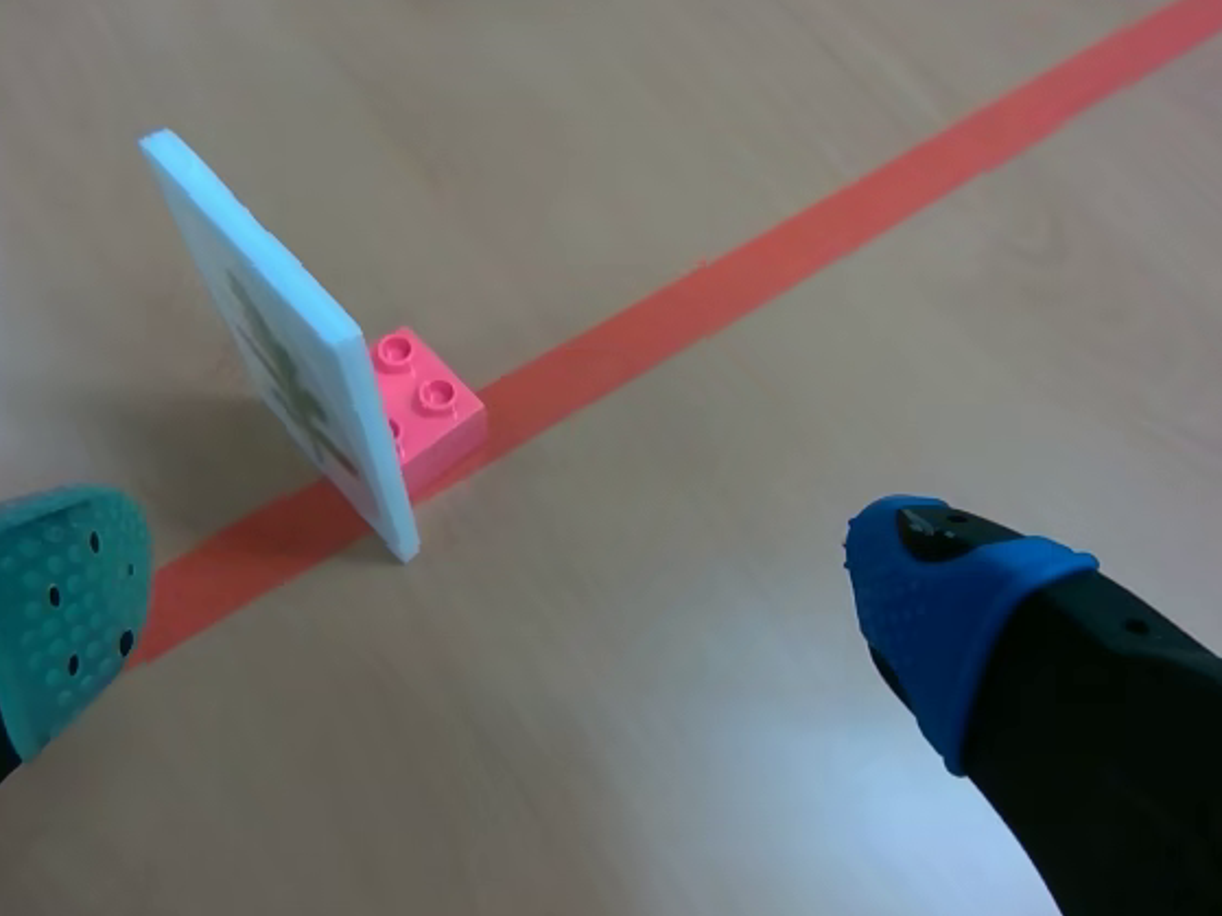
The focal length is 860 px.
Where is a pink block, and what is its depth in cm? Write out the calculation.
Position in the image: (438, 416)
Endpoints: (412, 330), (450, 465)
Size in the image = √((450 - 412)² + (465 - 330)²) = 140 px
Real size ≈ 3.5 cm
Depth = focal length · real size / size in the image = 860 · 3.5 / 140 = 21.5 cm
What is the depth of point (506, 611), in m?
0.213
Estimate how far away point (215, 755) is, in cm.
19.5
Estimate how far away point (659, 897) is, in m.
0.191
